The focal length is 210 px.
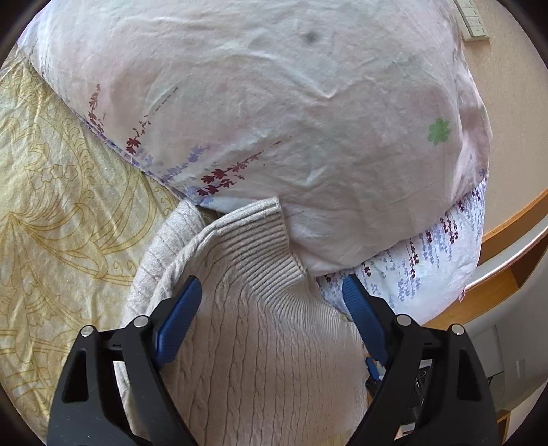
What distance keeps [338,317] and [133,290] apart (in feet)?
1.134

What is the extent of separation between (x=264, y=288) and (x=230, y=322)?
0.174ft

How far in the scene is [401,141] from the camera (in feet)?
0.343

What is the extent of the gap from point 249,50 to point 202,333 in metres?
0.159

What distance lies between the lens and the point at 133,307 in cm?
9.6

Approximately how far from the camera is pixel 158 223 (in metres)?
0.148

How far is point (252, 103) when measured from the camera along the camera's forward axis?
3.48 inches

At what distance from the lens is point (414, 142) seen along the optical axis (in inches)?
4.17

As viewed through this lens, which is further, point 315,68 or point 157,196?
point 157,196

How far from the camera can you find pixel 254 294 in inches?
7.16

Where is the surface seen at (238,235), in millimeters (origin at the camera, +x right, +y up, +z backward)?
(-25, -8, -150)

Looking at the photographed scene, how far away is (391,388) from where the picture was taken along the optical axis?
4.1 centimetres

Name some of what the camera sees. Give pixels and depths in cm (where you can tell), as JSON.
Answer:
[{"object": "large pale pillow", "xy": [274, 113], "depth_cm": 9.3}, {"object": "white wall switch panel", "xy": [474, 19]}, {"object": "cream cable-knit sweater", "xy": [260, 343]}, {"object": "yellow bedsheet", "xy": [51, 191]}, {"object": "wooden headboard", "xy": [506, 219]}]

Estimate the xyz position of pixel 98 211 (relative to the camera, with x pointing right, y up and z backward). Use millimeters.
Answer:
(-117, 9, -106)

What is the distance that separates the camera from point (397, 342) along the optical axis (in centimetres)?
6.2

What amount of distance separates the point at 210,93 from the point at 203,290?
11.9 cm

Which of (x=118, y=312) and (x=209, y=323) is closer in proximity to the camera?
(x=118, y=312)

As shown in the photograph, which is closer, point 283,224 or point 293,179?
point 293,179
